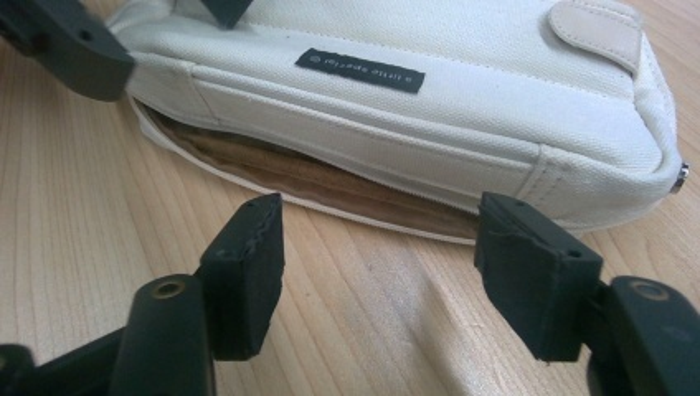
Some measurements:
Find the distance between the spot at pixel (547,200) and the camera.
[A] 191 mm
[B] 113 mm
B
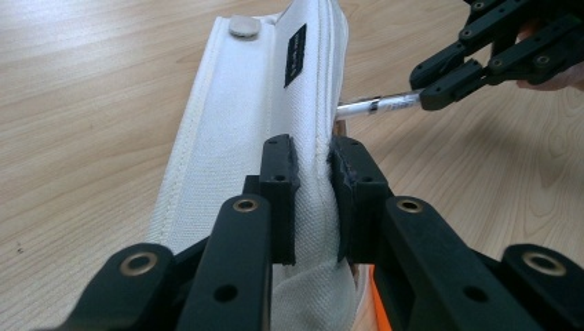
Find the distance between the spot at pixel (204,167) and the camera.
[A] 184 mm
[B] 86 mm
A
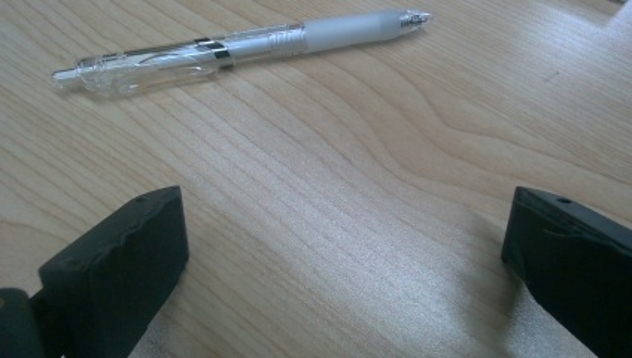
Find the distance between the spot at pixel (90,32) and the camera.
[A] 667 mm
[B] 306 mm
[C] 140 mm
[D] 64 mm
C
